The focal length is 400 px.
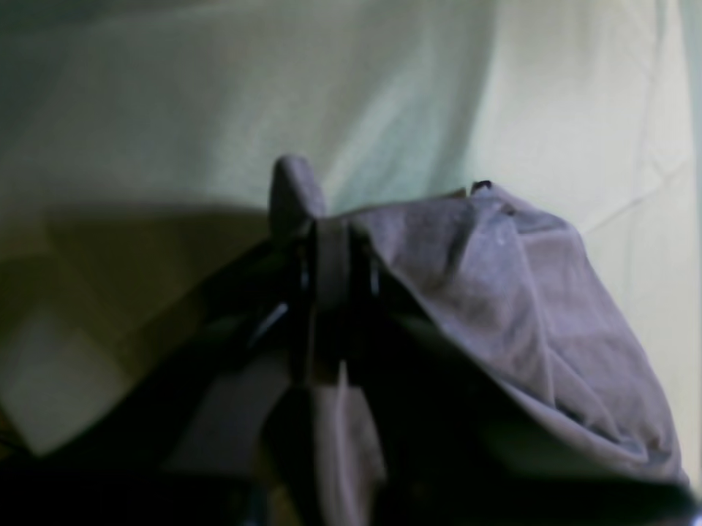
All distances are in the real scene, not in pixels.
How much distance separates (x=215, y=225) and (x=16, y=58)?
0.326ft

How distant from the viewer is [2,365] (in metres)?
0.144

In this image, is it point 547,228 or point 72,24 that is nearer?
point 72,24

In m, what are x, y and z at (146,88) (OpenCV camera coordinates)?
(-0.091, -0.077, 0.170)

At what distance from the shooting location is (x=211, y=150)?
18.6 cm

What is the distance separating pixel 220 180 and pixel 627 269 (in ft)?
1.282

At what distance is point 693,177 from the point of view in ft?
1.566

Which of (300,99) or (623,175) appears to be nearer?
(300,99)

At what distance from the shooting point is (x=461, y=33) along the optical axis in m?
0.272

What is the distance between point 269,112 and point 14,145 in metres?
0.110

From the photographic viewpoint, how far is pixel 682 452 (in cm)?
49.4

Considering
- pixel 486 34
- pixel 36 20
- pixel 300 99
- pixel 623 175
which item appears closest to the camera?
pixel 36 20

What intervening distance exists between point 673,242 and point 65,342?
21.83 inches

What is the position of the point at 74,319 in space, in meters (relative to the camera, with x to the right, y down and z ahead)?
(-0.116, 0.024, 0.157)

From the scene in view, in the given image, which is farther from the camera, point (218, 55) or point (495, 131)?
point (495, 131)

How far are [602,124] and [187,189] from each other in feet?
1.189

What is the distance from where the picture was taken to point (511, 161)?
303 millimetres

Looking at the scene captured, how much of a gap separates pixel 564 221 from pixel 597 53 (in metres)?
0.159

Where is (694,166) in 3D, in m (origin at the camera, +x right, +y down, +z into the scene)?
(0.388, -0.110, 0.476)

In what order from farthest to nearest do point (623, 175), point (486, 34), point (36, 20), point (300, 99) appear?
point (623, 175) → point (486, 34) → point (300, 99) → point (36, 20)

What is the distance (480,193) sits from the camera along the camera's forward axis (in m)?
0.274

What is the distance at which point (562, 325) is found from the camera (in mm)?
341

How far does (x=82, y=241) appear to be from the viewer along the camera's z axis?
6.22 inches
